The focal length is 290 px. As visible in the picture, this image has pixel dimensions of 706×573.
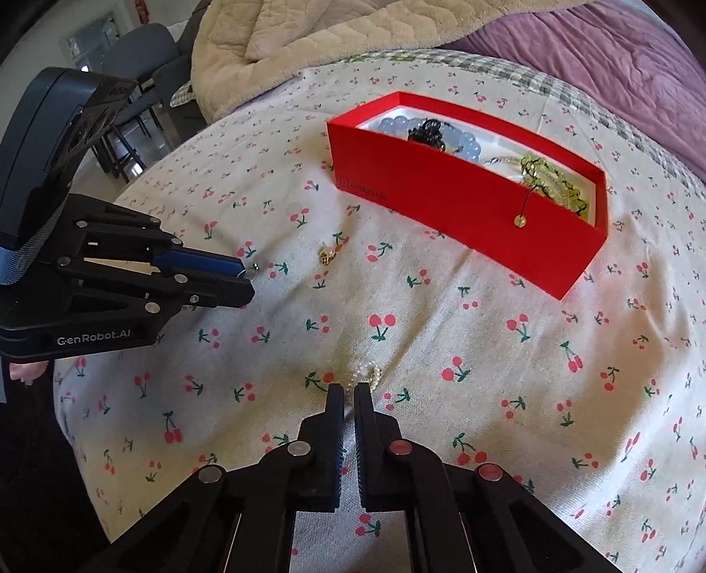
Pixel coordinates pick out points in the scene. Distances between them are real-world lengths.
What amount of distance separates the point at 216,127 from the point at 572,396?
1.758ft

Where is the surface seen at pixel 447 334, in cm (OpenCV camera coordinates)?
(4.7, 2.3, 13.7)

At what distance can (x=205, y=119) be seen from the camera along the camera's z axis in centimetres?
59.5

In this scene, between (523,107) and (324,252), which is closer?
(324,252)

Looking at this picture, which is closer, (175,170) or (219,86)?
(175,170)

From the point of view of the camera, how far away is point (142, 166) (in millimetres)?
1081

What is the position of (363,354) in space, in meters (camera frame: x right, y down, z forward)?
(0.005, 0.033, 0.137)

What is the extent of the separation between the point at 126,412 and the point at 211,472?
0.395ft

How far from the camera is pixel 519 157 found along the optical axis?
16.8 cm

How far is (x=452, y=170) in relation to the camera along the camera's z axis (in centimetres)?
13.8

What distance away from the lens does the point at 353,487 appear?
9.9cm

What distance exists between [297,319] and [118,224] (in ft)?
0.41

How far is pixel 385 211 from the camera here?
0.622 ft

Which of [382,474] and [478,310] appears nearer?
[382,474]

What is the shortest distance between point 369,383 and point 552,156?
7.87 inches

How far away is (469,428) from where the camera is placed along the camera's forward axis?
111 mm

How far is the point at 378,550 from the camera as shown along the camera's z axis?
8.0 cm
